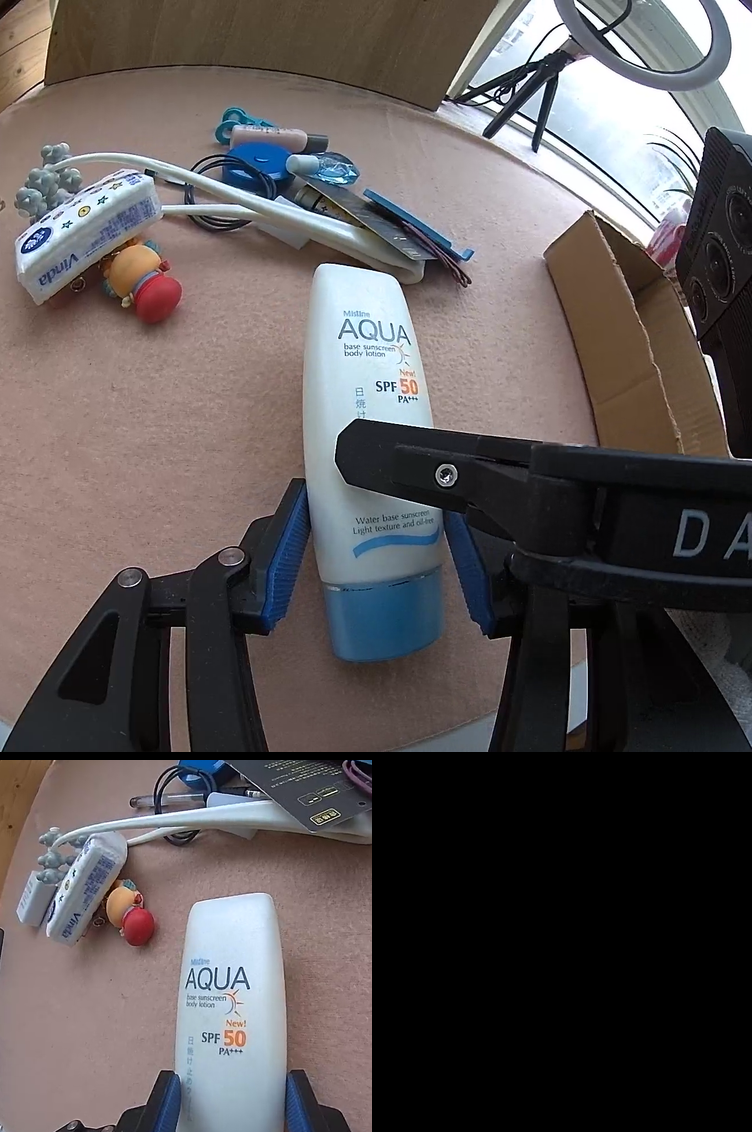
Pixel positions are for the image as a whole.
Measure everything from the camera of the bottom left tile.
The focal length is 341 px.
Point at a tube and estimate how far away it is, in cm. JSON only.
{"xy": [233, 951], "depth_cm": 11.0}
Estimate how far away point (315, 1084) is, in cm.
12.9
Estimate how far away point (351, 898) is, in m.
0.129
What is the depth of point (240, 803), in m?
0.147
